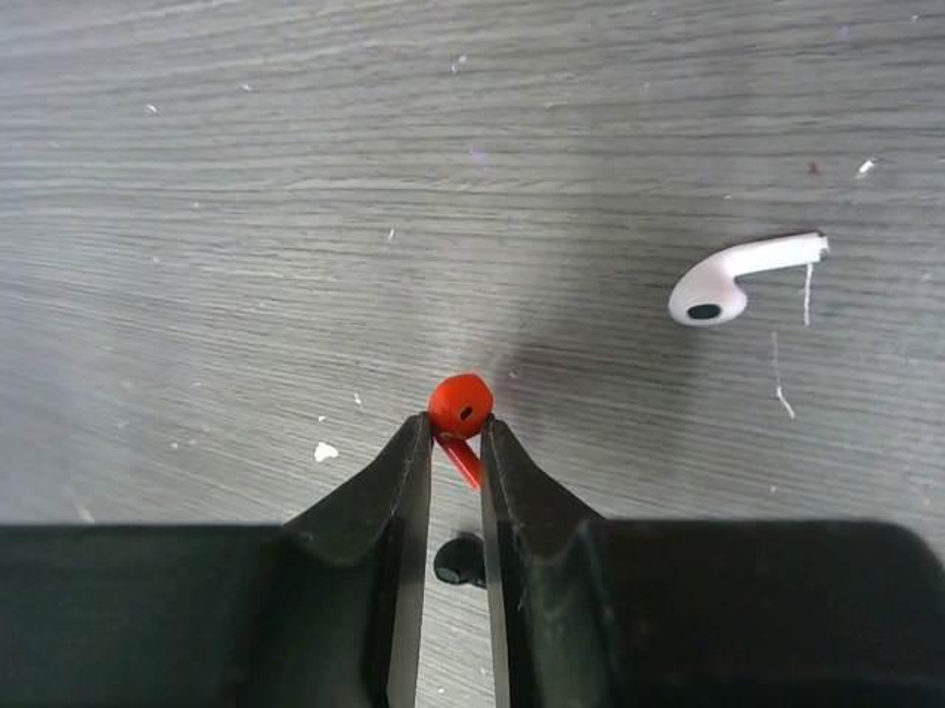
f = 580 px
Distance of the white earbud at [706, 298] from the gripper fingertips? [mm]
68
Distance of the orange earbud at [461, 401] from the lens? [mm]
142
